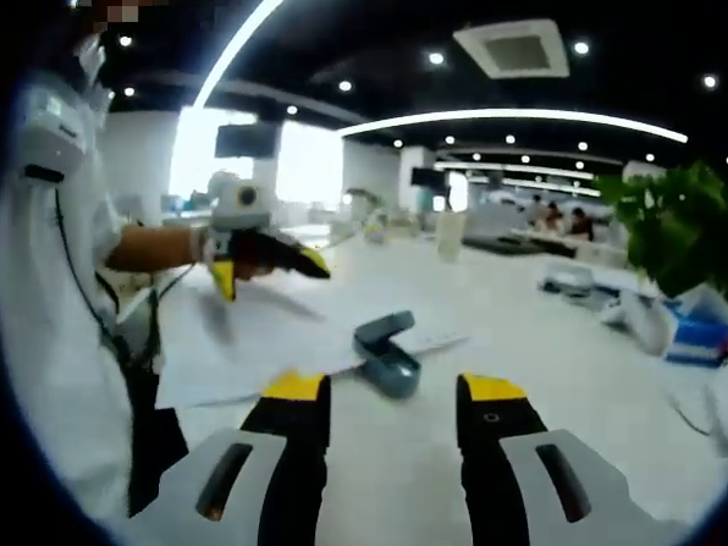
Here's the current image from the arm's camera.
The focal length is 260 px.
[INFO] depth reading for point x=530, y=409: 67 mm
[INFO] excess range of point x=529, y=133 relative to the white paper sheet at x=246, y=342: 3735 mm
[INFO] the blue-grey hole punch at x=387, y=353 distance to camera: 178 mm
[INFO] camera range to point x=396, y=340: 247 mm
[INFO] lens-to-point x=564, y=89 distance: 2014 mm
[INFO] estimated 3D distance, point x=200, y=180 to the white paper sheet at x=246, y=342: 4517 mm
[INFO] greater camera distance (point x=345, y=330, point x=200, y=180): Point x=200, y=180
[INFO] point x=522, y=197 range from camera: 4385 mm
